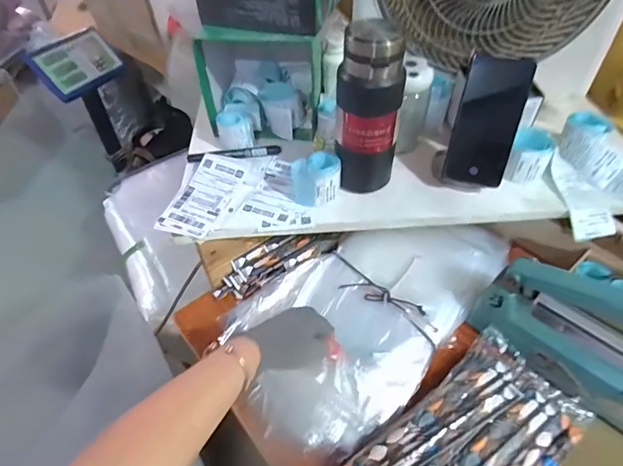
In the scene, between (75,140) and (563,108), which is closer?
(563,108)

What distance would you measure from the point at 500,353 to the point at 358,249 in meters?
0.234

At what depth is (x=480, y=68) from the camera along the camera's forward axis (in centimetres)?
52.0

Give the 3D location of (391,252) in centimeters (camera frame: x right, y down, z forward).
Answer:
(11.9, 2.9, 62.4)

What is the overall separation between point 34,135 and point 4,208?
0.982 feet

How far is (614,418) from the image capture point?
0.492m

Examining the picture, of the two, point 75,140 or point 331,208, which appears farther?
point 75,140

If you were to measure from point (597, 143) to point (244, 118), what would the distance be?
20.05 inches

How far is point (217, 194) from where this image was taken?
0.595 m

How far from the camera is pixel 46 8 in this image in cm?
191.0

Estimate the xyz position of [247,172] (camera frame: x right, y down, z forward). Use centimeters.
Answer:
(-9.2, -8.8, 60.8)

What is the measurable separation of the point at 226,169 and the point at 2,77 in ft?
6.028

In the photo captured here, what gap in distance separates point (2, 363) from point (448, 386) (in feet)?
5.918

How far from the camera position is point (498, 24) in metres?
0.619

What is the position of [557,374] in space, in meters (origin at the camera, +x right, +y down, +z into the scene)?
(0.304, 0.175, 0.519)

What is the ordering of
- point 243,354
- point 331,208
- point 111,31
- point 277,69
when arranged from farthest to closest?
point 111,31 > point 277,69 > point 331,208 > point 243,354

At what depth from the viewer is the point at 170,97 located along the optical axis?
1.229m

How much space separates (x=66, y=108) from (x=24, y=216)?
0.448 metres

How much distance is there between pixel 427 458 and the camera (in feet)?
1.466

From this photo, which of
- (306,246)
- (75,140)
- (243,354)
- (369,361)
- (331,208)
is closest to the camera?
(243,354)

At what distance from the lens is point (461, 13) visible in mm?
626

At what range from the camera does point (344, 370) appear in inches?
20.37

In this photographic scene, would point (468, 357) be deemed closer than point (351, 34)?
No
